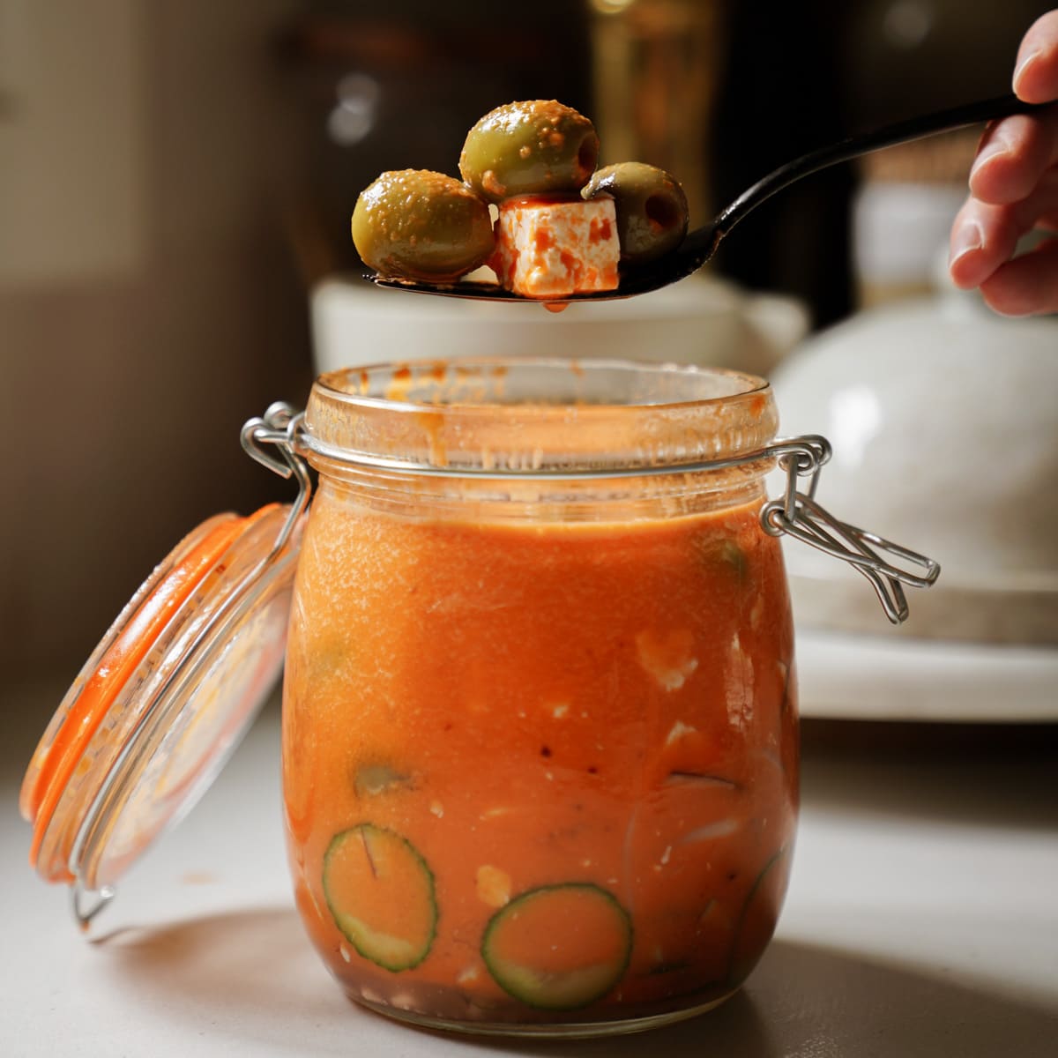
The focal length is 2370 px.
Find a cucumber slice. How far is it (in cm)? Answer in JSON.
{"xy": [381, 895], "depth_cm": 48.7}
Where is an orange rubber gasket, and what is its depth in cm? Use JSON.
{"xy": [121, 673], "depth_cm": 50.5}
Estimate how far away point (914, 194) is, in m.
0.925
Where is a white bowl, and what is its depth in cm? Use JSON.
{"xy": [565, 332], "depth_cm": 75.6}
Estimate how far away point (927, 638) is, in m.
0.671
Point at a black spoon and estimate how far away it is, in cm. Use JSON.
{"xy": [747, 201], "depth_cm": 52.6}
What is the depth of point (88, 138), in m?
0.771
